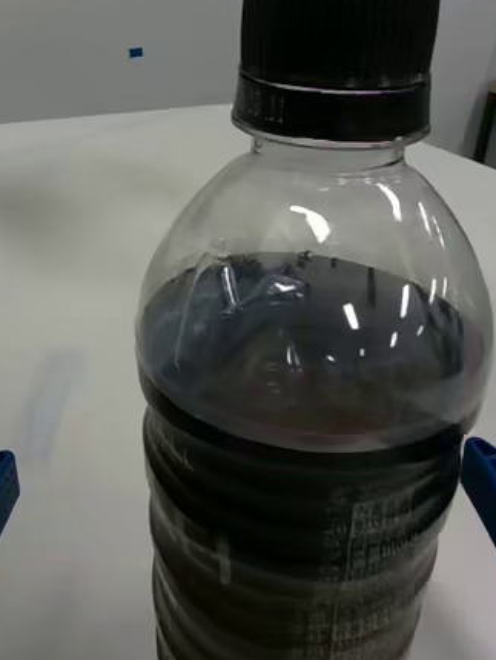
Question: Estimate depth: the PET bottle at column 312, row 410. In cm, please. Return JSON.
Answer: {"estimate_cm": 9.1}

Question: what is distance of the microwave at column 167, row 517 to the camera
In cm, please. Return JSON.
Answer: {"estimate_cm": null}

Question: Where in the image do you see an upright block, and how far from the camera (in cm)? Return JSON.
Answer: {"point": null, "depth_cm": null}

Question: From this vantage point, how far off is the spot at column 436, row 138, in cm? Return JSON.
Answer: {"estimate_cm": 174.0}

